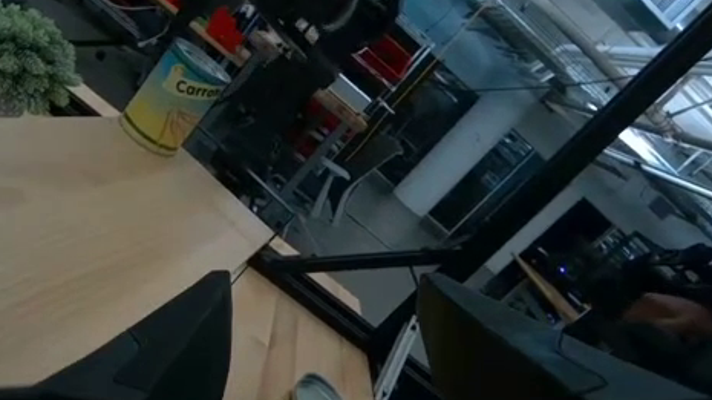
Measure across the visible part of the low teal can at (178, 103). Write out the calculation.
True span ≈ 6.2 cm
Edges: (146, 78), (200, 120)
Span in the image = √((200 - 146)² + (120 - 78)²) = 68 px
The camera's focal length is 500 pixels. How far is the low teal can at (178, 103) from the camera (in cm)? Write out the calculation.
Distance from the camera = focal length · true span / span in the image = 500 · 6.2 / 68 = 45.6 cm
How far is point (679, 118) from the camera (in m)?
3.914
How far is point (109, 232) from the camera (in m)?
0.339
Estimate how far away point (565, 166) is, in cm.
71.1
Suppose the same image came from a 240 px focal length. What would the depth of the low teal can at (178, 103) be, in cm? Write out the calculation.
Distance from the camera = focal length · true span / span in the image = 240 · 6.2 / 68 = 21.9 cm
